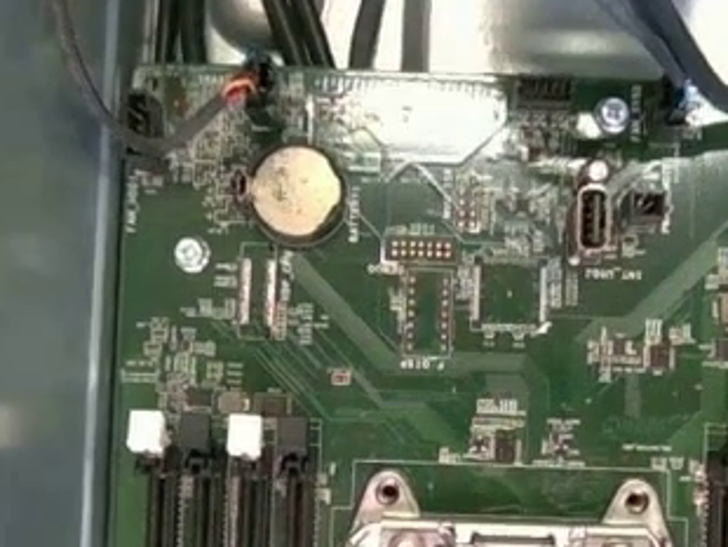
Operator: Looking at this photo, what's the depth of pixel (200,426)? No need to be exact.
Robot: It's roughly 19 cm from the lens.
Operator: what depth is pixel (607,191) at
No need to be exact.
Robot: Pixel (607,191) sits about 21 cm away.
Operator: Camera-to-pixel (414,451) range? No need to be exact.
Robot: Pixel (414,451) sits about 21 cm away.
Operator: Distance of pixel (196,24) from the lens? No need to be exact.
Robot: Somewhere near 24 cm.
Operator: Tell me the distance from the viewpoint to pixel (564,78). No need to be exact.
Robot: I'd estimate 21 cm.
